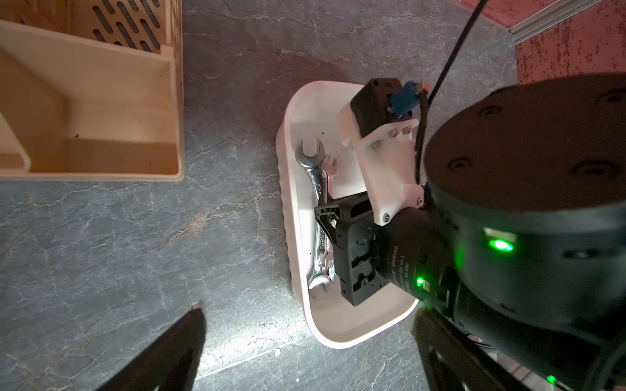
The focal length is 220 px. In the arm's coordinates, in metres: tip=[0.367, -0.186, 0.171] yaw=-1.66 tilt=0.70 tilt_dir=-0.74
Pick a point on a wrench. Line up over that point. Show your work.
Wrench: pixel (311, 163)
Spot straight below the gripper: (243, 254)
Gap right in the picture ≈ 0.076 m
Gap up in the picture ≈ 0.096 m
Picture right, in the arm's axes = (cos(yaw), sin(yaw)) = (cos(-1.66), sin(-1.66)) = (-0.089, -0.996)
Picture up, in the arm's axes = (-sin(yaw), cos(yaw)) = (0.996, -0.089)
Move = gap right × picture right + gap up × picture up = 0.076 × (-0.089, -0.996) + 0.096 × (0.996, -0.089) = (0.089, -0.084) m
New position = tip + move = (0.367, -0.186) + (0.089, -0.084) = (0.456, -0.270) m
Distance to move = √(0.089² + (-0.084)²) = 0.122 m
Lined up before the move (within 0.02 m)? 0.122 ≥ 0.02, so no
